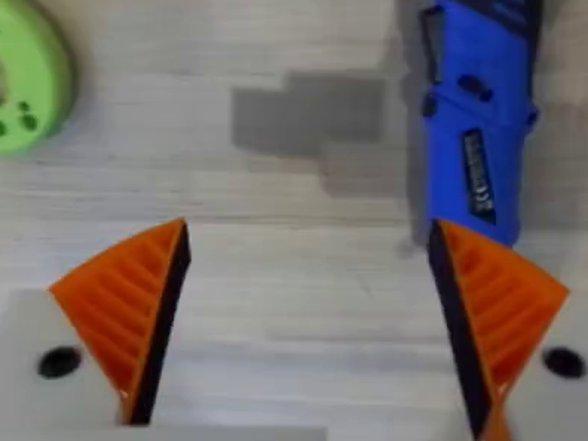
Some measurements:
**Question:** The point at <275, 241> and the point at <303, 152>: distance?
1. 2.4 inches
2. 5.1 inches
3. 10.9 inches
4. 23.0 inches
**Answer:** 1

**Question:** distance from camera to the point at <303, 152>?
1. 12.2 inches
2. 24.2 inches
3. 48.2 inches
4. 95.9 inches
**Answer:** 1

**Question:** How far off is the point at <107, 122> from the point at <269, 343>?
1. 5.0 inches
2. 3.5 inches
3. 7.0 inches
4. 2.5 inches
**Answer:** 3

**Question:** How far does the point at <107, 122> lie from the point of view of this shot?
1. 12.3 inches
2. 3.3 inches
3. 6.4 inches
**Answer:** 1

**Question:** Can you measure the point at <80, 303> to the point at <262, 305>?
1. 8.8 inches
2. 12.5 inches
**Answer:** 1

